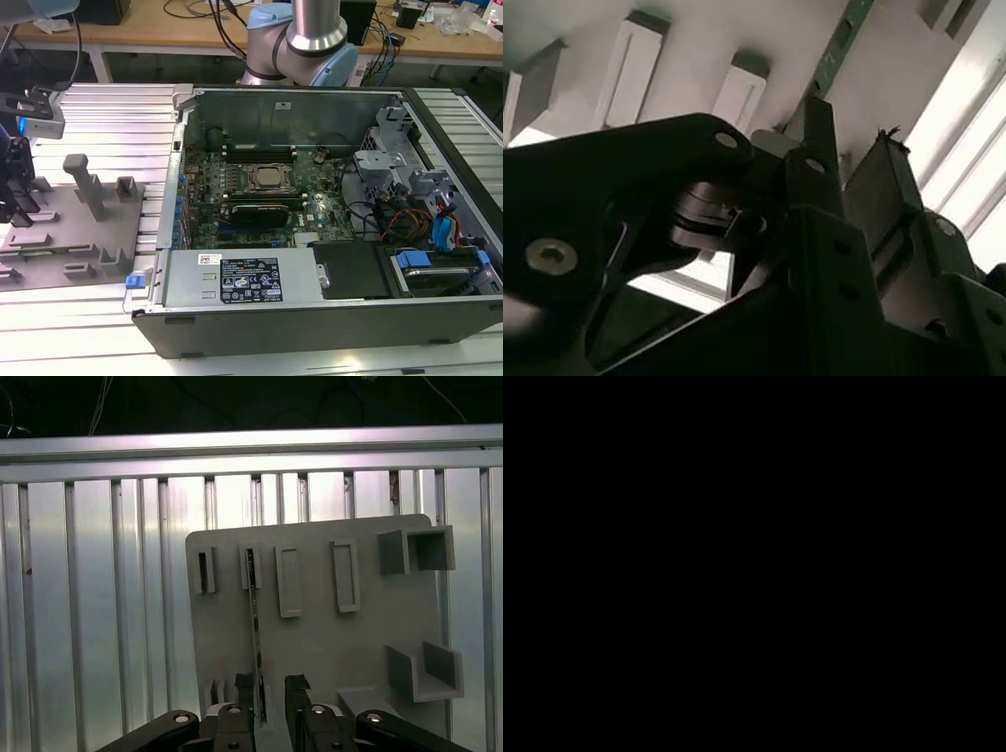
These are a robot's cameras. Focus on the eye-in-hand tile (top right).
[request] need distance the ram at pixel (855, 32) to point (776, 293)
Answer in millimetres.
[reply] about 169 mm
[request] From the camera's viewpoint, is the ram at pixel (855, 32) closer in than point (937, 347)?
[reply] nope
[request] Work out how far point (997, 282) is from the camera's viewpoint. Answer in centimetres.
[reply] about 11.3 cm
